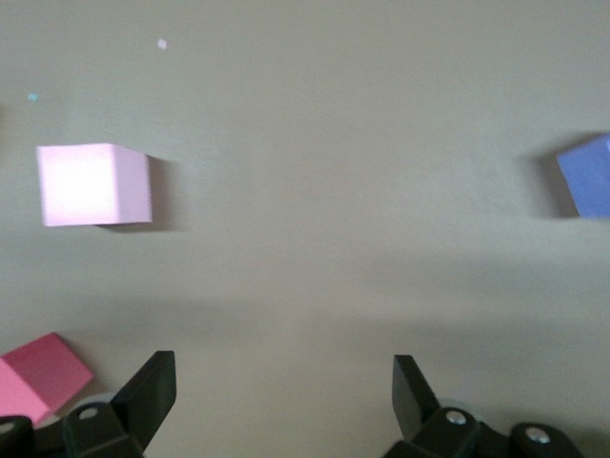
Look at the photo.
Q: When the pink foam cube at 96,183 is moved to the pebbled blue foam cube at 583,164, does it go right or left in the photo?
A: right
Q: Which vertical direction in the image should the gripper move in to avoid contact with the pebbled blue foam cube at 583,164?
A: down
